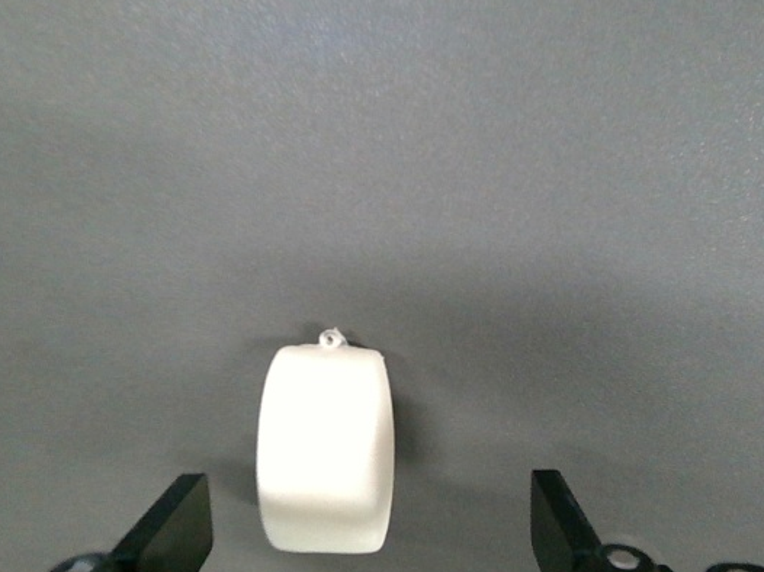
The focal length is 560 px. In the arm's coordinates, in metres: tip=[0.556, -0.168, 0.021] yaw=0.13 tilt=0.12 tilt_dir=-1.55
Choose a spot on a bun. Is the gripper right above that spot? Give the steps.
Bun: at (326, 447)
Going straight down, the gripper lands at: (373, 509)
Offset right in the picture ≈ -0.011 m
Offset up in the picture ≈ 0.025 m
Picture right, in the arm's axes = (cos(yaw), sin(yaw)) = (cos(0.13), sin(0.13)) = (0.992, 0.130)
Picture up, in the arm's axes = (-sin(yaw), cos(yaw)) = (-0.130, 0.992)
Move = offset right · picture right + offset up · picture up = -0.011 · (0.992, 0.130) + 0.025 · (-0.130, 0.992) = (-0.014, 0.023) m
New position = tip + move = (0.556, -0.168) + (-0.014, 0.023) = (0.542, -0.145) m
Distance to move = √((-0.014)² + 0.023²) = 0.027 m
Lined up (within 0.02 m)? 0.027 ≥ 0.02, so no
